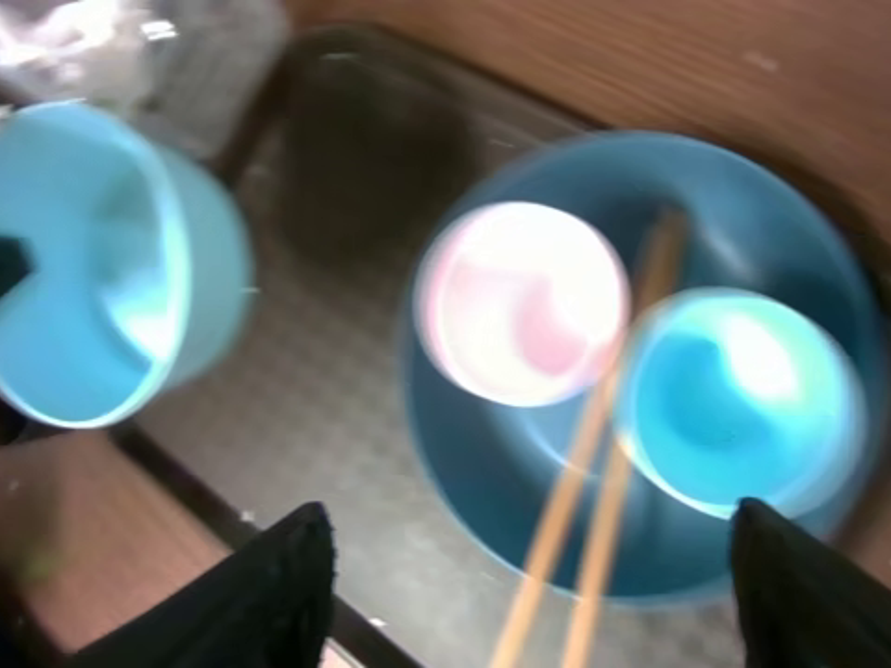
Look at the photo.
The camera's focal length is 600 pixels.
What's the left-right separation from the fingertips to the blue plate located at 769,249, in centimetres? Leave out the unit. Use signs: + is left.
-11.3
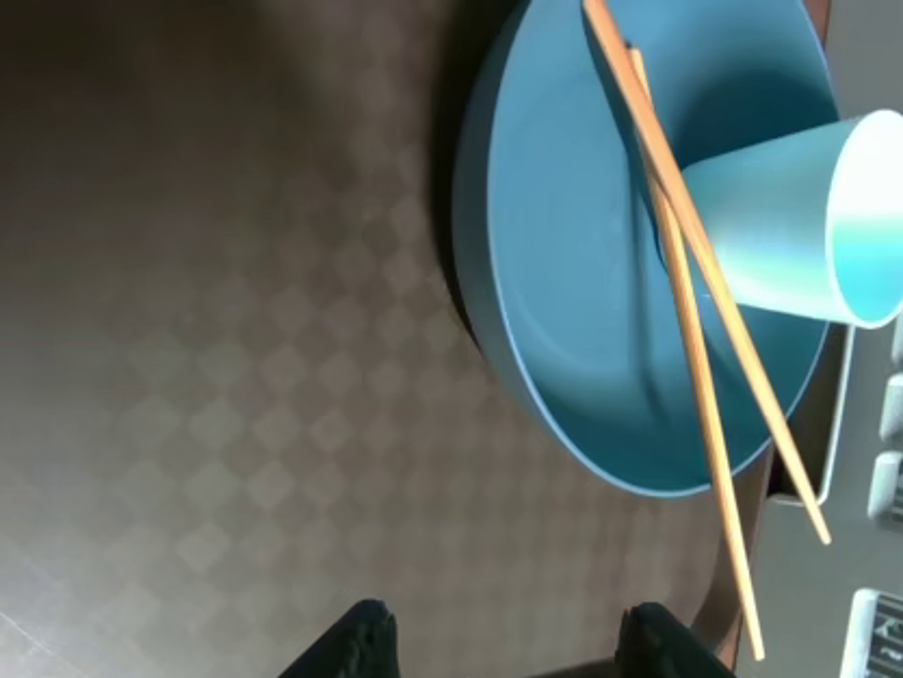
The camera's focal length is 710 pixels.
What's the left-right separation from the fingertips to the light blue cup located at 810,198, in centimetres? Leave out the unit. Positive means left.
-10.2
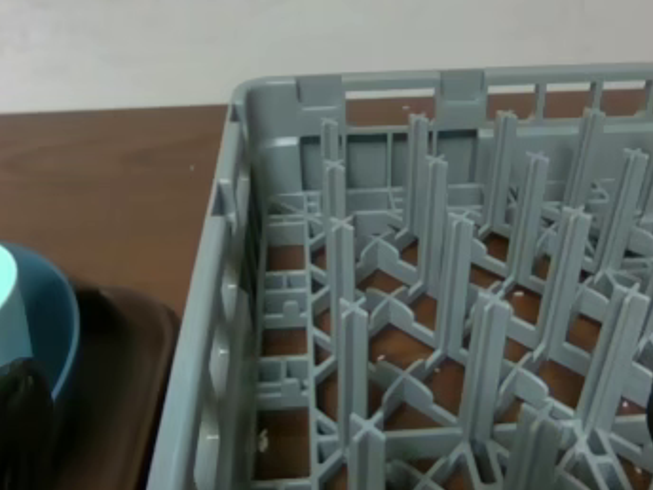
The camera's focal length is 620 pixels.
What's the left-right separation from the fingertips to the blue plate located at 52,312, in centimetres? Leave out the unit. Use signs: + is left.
+14.0
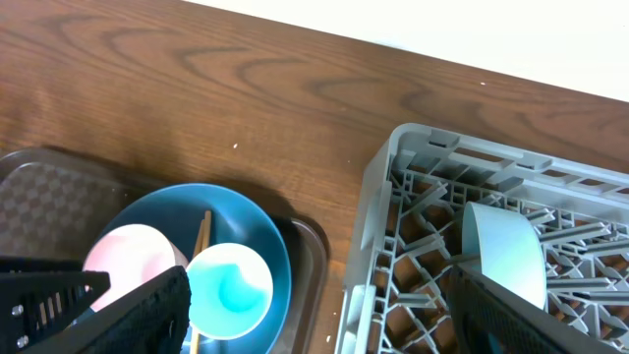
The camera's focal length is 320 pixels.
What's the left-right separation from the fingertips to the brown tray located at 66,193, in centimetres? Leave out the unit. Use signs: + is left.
+29.3
